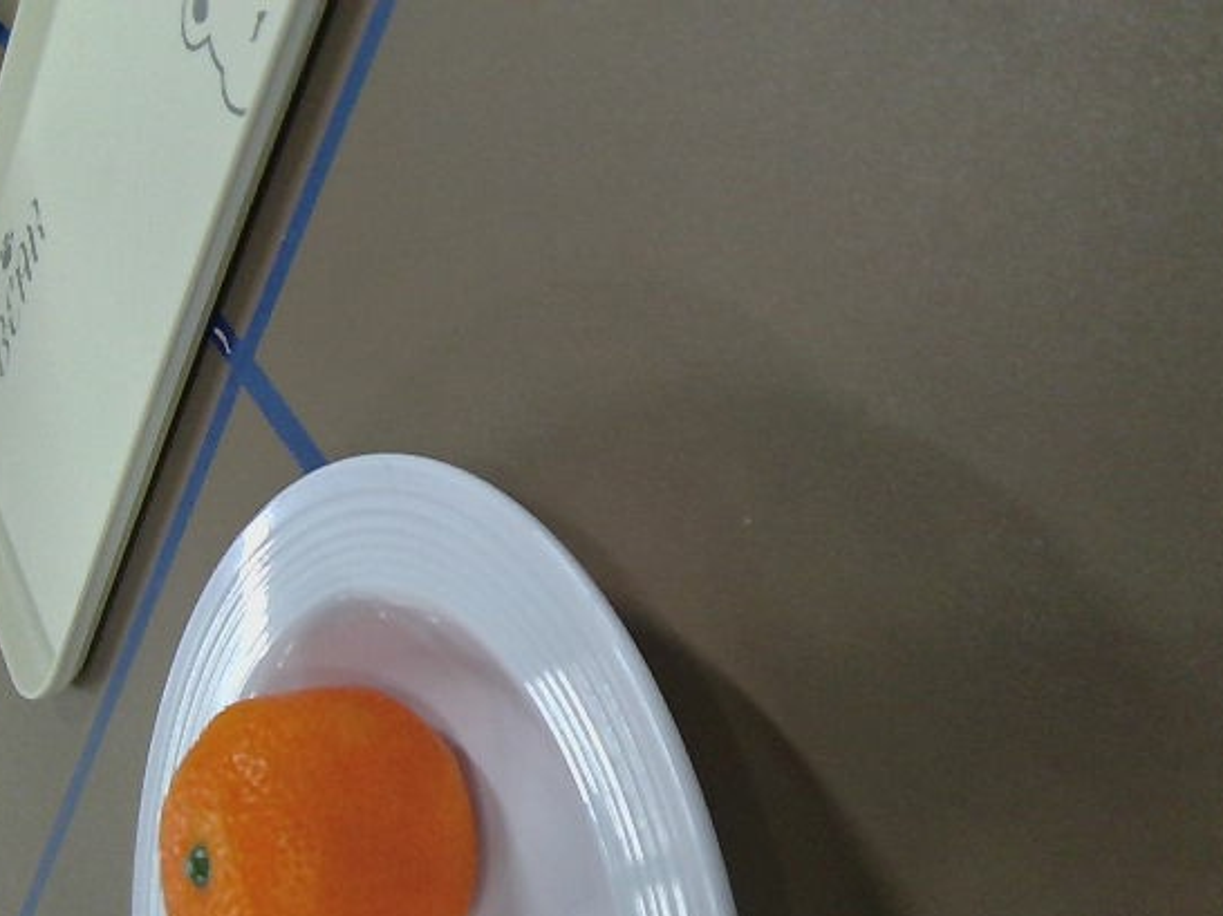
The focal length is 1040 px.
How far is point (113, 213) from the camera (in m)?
0.42
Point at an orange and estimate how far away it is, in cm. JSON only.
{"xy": [314, 827], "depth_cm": 19.2}
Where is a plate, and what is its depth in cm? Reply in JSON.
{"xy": [390, 572], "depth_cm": 21.0}
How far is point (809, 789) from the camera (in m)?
0.19
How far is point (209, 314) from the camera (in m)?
0.35
